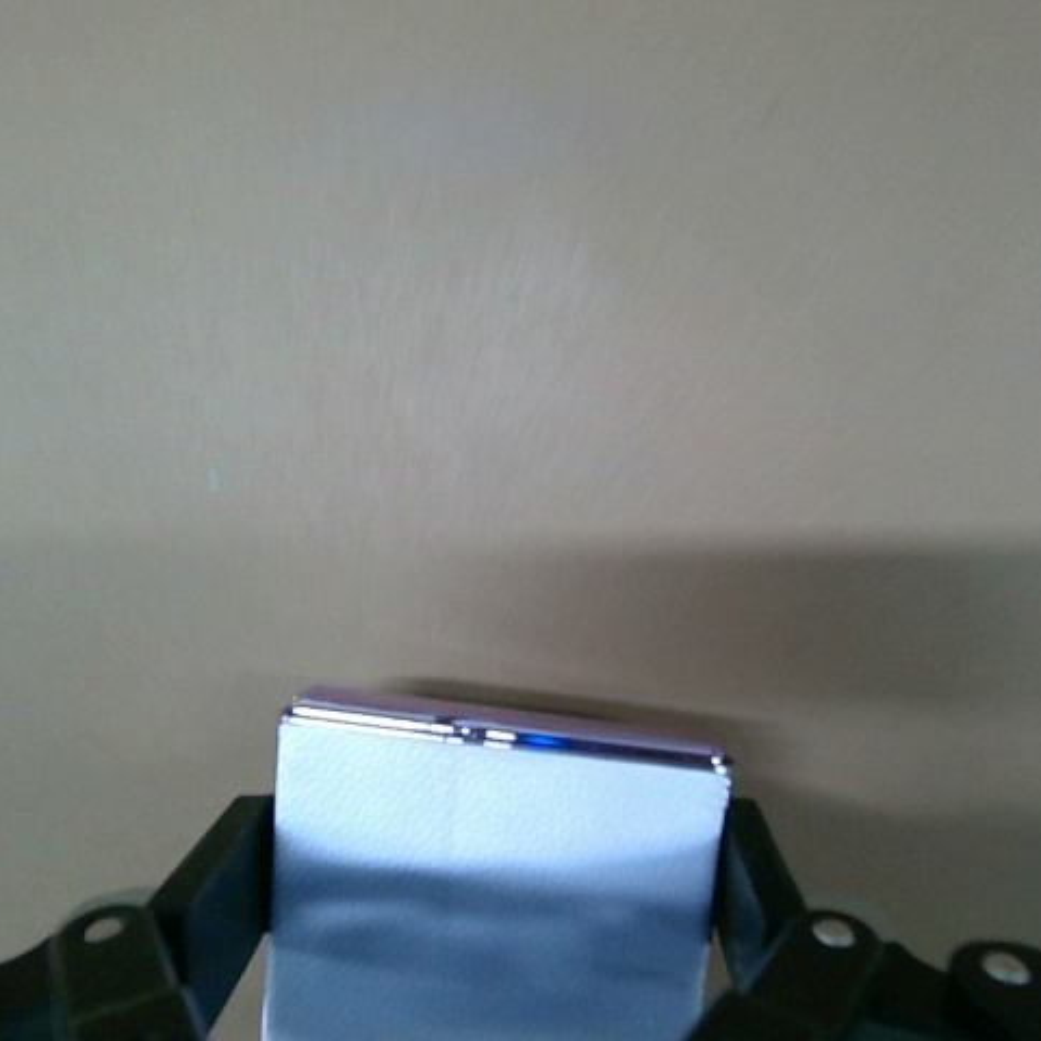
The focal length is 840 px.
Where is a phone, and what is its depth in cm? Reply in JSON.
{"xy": [493, 872], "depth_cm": 13.2}
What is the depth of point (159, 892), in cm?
11.9
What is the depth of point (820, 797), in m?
0.162
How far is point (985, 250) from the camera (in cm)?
15.1
